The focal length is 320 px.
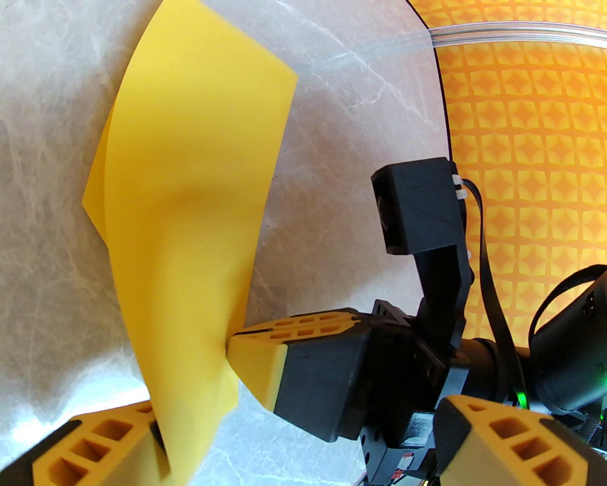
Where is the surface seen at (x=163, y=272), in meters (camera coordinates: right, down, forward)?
(-0.058, 0.007, 0.125)

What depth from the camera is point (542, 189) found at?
481mm

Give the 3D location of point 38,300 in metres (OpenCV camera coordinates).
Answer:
(-0.098, 0.017, 0.084)

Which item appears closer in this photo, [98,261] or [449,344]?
[98,261]

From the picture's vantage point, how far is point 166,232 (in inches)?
4.92

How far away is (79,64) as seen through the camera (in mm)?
84

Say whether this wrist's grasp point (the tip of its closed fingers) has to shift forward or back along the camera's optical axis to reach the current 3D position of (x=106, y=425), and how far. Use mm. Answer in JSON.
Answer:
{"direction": "back", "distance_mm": 26}

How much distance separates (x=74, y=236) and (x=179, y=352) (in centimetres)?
6.8

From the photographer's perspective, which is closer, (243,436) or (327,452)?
(243,436)

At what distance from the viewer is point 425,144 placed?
1.339 feet

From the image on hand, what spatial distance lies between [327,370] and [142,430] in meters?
0.085

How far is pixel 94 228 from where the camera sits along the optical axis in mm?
103

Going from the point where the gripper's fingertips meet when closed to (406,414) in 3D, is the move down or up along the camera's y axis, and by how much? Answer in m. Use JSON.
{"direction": "down", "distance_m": 0.018}

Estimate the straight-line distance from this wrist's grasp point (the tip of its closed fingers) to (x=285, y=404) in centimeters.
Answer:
4.6

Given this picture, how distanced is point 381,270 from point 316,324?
162mm

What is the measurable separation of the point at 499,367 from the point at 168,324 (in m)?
0.163

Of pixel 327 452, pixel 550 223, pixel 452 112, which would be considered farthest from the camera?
pixel 452 112

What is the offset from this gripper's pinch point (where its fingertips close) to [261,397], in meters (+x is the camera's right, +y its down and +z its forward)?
(-0.013, 0.019, 0.044)

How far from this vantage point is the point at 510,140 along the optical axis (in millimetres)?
507

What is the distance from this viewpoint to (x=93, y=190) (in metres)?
0.101

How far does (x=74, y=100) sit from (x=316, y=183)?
0.160 metres

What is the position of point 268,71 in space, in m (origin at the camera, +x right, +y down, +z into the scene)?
(-0.020, -0.110, 0.167)

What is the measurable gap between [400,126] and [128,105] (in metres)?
0.308

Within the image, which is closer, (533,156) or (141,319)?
(141,319)

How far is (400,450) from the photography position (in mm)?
109

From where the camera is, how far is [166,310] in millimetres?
125

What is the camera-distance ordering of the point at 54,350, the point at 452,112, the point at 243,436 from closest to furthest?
the point at 54,350, the point at 243,436, the point at 452,112
